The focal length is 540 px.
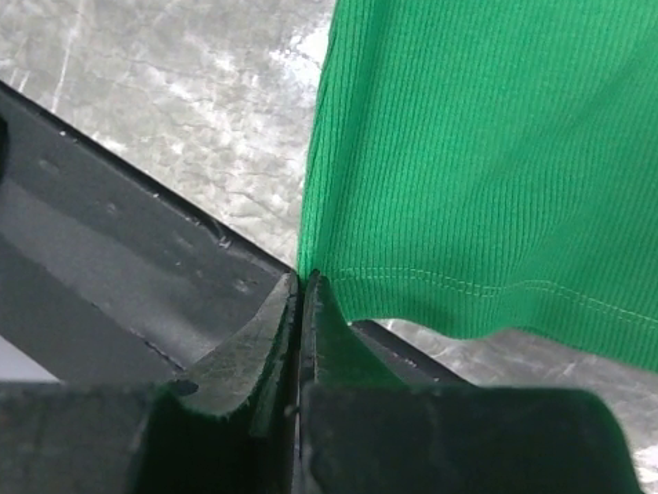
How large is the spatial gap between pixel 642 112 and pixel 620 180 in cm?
1.8

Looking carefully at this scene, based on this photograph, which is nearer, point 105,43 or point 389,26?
point 389,26

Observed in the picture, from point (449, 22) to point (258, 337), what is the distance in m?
0.097

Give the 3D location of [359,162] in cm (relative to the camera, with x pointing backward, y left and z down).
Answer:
(-15.4, -0.9, -2.4)

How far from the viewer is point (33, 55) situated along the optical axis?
20.3 centimetres

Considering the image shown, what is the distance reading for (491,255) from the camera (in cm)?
15.6

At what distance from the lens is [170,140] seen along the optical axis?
19.4 centimetres

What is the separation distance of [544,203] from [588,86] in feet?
0.106

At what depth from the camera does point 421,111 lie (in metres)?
0.148

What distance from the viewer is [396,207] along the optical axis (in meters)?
0.157

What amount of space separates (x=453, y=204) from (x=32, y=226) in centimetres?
18.2

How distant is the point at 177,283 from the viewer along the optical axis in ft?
0.701

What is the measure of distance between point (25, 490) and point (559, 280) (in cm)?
15.2

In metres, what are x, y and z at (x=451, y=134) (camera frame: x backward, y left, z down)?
(-0.148, -0.034, -0.031)

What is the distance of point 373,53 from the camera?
14.4 centimetres

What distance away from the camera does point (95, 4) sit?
18.4 cm

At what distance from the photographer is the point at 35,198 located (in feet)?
0.745

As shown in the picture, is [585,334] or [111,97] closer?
[585,334]

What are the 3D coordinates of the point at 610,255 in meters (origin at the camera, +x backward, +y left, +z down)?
(-0.149, -0.077, 0.002)

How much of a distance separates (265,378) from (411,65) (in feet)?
0.326

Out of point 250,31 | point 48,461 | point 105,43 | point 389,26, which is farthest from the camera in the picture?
point 105,43

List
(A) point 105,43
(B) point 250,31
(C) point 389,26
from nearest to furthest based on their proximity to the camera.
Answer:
1. (C) point 389,26
2. (B) point 250,31
3. (A) point 105,43
